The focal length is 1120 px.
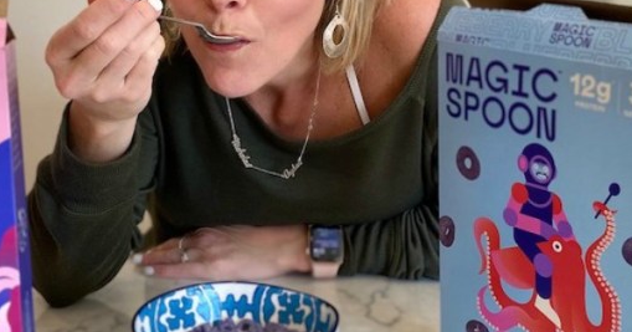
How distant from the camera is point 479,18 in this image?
2.82ft

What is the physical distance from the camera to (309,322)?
3.02 ft

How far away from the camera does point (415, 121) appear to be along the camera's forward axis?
1.24m

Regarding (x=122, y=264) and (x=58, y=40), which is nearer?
(x=58, y=40)

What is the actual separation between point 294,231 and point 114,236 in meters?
0.20

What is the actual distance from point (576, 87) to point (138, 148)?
0.47 m

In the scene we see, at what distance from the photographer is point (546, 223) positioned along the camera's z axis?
814mm

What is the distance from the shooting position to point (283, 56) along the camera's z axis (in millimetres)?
1128

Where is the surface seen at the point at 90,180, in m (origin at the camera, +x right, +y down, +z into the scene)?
(-0.21, 0.01, 1.06)

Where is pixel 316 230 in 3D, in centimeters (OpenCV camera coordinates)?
(0, 7, 117)

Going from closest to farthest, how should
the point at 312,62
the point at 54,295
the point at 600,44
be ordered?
1. the point at 600,44
2. the point at 54,295
3. the point at 312,62

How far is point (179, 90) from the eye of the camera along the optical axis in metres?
1.26

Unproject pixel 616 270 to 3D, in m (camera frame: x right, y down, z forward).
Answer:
(0.21, 0.07, 0.76)

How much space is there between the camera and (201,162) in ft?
4.21

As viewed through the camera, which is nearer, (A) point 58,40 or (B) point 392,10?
(A) point 58,40

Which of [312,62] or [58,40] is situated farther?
[312,62]

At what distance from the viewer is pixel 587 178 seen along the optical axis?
0.77 m

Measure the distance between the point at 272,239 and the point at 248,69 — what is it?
0.64ft

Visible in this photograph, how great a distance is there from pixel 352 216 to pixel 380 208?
1.3 inches

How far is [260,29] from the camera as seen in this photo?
1069 mm

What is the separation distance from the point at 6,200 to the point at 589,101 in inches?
18.0

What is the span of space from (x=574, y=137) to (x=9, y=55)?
0.45m

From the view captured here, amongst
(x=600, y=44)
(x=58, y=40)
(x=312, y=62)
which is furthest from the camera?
(x=312, y=62)
